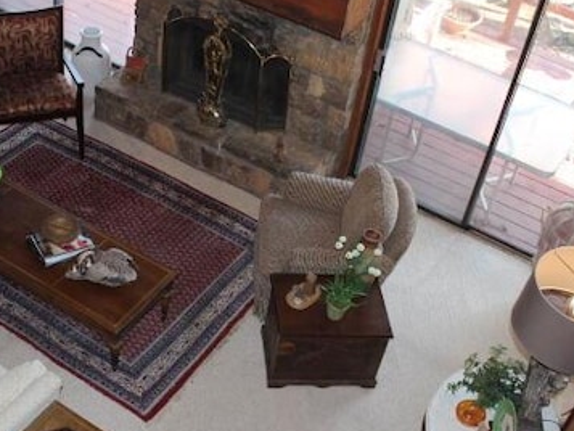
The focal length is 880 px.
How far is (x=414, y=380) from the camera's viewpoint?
19.0ft

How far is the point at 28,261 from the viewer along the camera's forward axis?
542 centimetres

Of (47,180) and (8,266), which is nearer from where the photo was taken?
(8,266)

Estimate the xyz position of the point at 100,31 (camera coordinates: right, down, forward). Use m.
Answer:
(-1.71, -1.69, 7.98)

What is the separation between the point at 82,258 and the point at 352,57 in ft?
7.91

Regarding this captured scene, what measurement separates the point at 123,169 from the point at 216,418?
2.48 m

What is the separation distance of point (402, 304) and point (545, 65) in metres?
1.92

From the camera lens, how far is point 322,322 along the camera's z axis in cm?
531

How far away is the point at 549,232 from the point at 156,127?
3.14 m

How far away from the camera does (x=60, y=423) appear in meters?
4.40

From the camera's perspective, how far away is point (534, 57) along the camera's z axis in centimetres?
608

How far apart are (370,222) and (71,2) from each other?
4.55 meters

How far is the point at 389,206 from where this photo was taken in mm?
5471

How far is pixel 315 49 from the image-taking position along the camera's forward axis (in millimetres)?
6422

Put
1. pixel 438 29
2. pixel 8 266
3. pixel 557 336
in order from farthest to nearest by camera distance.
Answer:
1. pixel 438 29
2. pixel 8 266
3. pixel 557 336

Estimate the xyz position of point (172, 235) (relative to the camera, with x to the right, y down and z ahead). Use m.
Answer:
(-0.85, 0.15, 6.50)

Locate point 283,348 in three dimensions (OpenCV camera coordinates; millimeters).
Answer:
(-22, 801, 5339)

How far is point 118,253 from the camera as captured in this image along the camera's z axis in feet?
17.9

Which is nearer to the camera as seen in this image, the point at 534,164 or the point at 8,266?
the point at 8,266

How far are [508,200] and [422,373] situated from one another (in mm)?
2058

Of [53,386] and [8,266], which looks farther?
[8,266]

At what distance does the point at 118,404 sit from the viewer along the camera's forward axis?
5307 mm

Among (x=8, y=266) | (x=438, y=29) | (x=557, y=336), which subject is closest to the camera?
(x=557, y=336)
